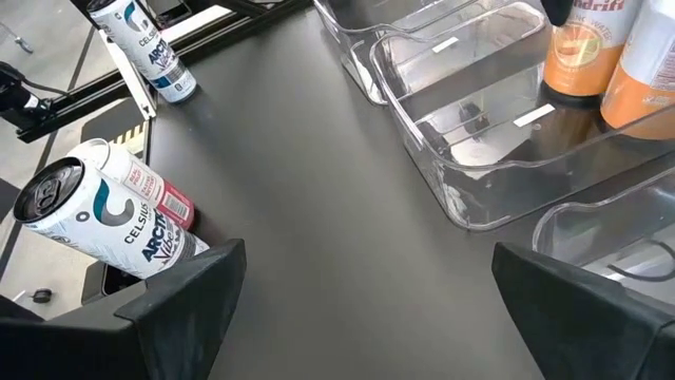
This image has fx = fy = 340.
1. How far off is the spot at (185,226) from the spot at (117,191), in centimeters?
12.1 centimeters
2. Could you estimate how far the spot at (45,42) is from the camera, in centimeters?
352.6 centimeters
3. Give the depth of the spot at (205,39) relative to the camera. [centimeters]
61.8 centimeters
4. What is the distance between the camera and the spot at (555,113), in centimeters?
33.1 centimeters
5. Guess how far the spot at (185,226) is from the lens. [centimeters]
37.4 centimeters
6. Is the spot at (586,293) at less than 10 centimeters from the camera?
yep
